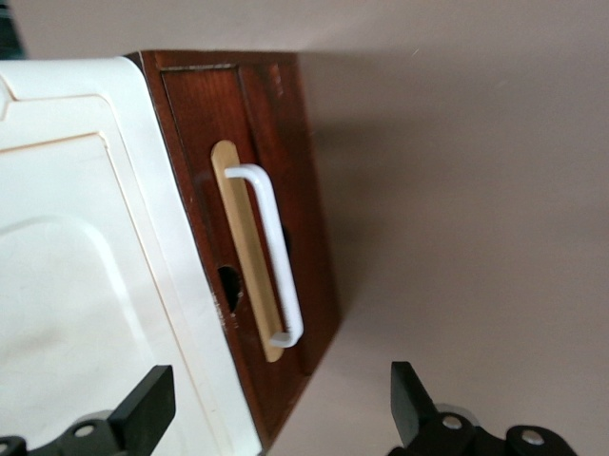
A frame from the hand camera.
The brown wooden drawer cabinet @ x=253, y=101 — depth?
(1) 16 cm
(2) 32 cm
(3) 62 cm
2
